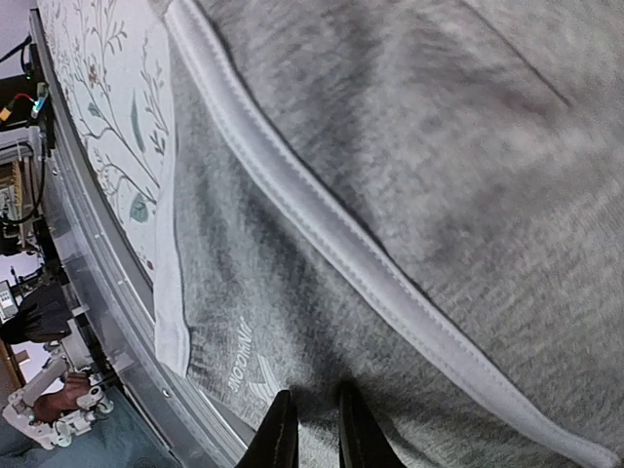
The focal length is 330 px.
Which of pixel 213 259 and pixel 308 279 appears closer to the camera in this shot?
pixel 308 279

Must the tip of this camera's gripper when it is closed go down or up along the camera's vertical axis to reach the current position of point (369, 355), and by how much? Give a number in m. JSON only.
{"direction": "up", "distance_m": 0.022}

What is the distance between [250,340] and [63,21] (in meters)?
0.294

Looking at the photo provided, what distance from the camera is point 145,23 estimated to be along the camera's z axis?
102mm

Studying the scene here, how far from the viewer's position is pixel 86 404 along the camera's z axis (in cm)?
63.9

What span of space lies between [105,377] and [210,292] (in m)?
0.877

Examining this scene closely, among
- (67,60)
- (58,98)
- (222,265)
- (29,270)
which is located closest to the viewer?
(222,265)

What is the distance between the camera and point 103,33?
0.430 feet

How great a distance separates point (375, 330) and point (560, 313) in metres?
0.041

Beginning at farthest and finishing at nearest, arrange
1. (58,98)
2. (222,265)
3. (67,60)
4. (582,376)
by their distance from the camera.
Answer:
(58,98)
(67,60)
(222,265)
(582,376)

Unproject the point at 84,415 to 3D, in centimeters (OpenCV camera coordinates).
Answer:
(-59.1, 47.3, 62.3)

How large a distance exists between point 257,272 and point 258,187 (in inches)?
0.99

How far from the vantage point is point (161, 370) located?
24.1cm

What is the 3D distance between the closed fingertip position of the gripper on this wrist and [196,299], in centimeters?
5.9

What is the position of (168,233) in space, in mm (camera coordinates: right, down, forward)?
(-57, 1, 122)

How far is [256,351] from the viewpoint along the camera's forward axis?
10.6 centimetres

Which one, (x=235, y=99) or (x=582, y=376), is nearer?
(x=582, y=376)

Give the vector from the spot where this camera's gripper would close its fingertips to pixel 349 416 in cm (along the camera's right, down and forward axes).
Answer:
(0.7, -0.7, -2.1)

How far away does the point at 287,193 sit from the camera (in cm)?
7.3

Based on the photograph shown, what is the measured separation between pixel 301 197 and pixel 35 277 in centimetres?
370.0

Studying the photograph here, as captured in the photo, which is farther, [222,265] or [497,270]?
[222,265]

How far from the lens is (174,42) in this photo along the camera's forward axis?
0.305ft

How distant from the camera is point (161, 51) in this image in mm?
100

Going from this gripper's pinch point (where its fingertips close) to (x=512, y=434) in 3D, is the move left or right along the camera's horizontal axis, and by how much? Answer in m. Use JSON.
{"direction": "right", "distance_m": 0.046}

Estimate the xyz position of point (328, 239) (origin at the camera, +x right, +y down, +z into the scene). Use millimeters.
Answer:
(3, 2, 72)

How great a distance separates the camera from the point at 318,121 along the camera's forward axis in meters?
0.065

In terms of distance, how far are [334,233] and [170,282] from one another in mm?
92
